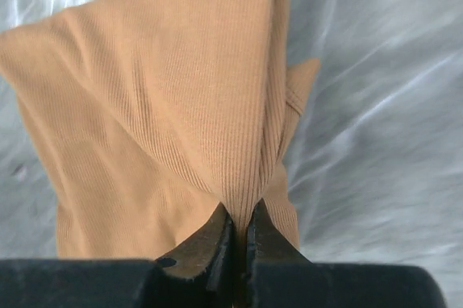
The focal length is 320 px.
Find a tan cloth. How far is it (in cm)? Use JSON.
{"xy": [161, 101], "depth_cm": 14.7}
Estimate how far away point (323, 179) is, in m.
0.213
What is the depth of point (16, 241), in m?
0.248
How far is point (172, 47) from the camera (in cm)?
15.0
